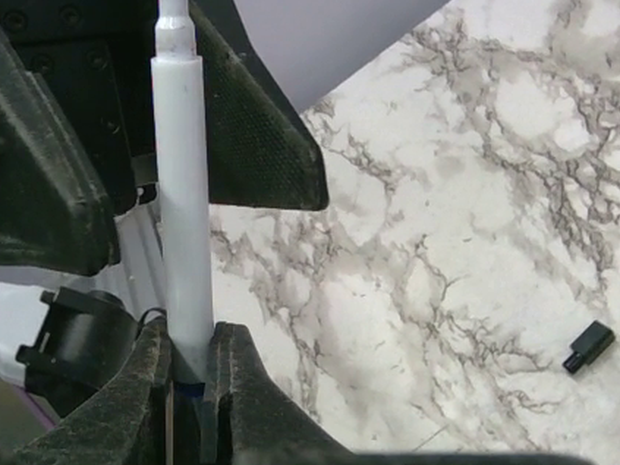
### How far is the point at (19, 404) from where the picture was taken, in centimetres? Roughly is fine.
64 cm

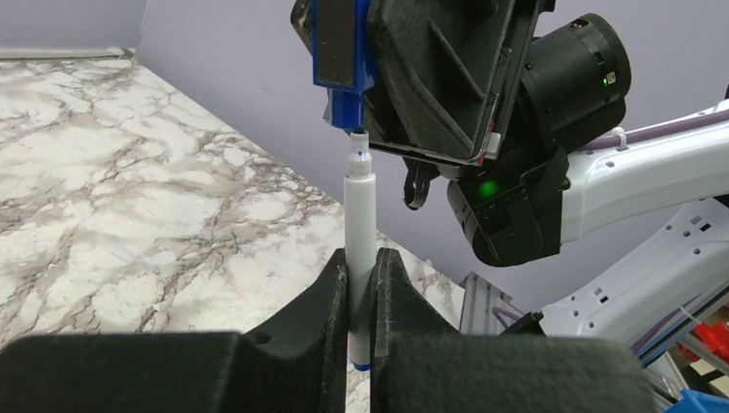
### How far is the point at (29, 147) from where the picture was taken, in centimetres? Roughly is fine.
47 cm

